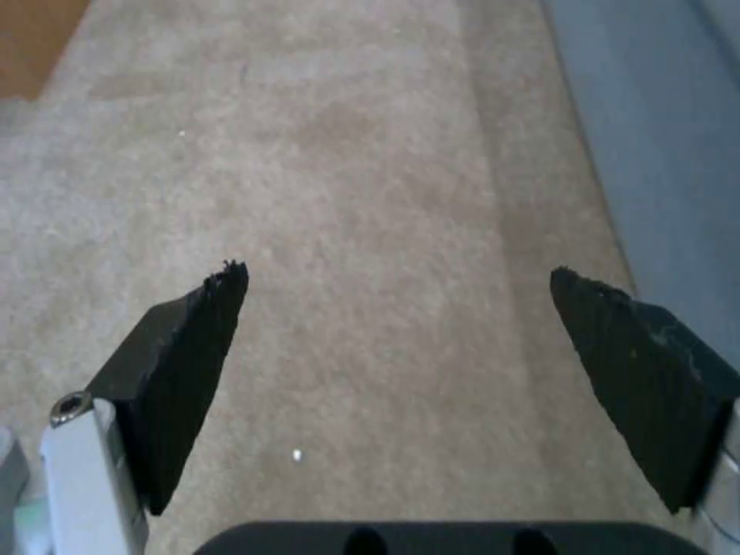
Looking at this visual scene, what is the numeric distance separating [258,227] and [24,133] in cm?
42.3

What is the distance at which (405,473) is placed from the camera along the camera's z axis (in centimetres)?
33.1

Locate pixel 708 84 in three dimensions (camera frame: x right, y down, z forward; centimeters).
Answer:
(24.8, -10.9, 27.4)

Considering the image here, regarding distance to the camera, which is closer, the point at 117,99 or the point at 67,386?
the point at 67,386

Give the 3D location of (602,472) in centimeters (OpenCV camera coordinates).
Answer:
(19.6, 12.1, 31.6)

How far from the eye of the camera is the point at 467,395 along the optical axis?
354 mm

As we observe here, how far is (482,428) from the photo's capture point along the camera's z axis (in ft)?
1.12

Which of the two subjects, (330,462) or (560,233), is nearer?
(330,462)

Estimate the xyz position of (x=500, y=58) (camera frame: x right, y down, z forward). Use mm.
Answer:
(190, -245, 545)

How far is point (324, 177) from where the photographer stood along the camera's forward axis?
479mm

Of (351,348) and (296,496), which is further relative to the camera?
(351,348)

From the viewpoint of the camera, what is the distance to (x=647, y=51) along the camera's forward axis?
339 millimetres

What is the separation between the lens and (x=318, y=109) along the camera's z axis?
0.53 meters

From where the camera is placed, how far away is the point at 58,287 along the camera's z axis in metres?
0.44

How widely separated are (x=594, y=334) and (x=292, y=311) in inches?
13.15

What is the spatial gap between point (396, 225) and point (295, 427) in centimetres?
20.2

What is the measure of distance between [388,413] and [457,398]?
65 mm

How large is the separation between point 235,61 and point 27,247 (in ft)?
1.12

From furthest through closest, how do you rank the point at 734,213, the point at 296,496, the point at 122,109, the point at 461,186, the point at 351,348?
1. the point at 122,109
2. the point at 461,186
3. the point at 351,348
4. the point at 296,496
5. the point at 734,213

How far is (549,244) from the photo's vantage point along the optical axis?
41.2 cm

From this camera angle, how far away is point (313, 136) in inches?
20.14

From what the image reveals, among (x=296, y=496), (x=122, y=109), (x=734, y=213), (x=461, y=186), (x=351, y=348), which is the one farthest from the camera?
(x=122, y=109)

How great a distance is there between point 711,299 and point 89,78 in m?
0.83
